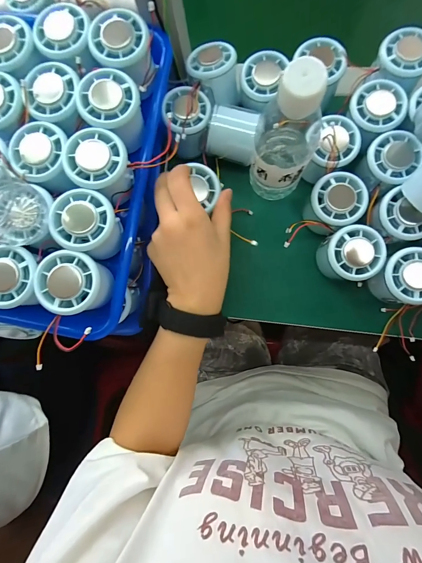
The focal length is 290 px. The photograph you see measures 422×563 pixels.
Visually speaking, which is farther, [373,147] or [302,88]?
[373,147]

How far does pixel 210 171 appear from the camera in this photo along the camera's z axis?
30.9 centimetres

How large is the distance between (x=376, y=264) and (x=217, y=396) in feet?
1.043

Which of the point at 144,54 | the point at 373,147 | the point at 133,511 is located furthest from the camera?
the point at 373,147

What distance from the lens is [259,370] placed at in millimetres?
506

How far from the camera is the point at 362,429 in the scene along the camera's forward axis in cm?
38.8

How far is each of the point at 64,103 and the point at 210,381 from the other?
1.441 feet

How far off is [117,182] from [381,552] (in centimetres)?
35.3

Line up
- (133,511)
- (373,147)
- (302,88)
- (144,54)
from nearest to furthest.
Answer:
1. (302,88)
2. (133,511)
3. (144,54)
4. (373,147)

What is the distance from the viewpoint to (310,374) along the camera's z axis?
484 millimetres

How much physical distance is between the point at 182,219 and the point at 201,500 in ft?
0.774

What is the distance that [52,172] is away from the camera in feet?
0.886

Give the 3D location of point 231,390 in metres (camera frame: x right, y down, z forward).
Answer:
(0.035, 0.182, 0.478)

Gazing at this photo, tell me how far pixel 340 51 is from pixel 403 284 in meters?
0.259

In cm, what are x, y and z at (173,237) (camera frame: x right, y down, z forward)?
(-3.4, -4.0, 26.4)

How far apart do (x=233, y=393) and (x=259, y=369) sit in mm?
66

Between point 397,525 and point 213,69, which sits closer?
point 397,525

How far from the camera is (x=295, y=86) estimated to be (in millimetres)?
197

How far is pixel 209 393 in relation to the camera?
48.3 cm

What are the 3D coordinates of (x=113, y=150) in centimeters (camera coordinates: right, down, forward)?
(-9.0, -12.0, 26.3)

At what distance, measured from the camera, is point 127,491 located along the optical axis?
248 millimetres

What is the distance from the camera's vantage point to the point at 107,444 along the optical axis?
0.993ft

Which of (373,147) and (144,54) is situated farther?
(373,147)
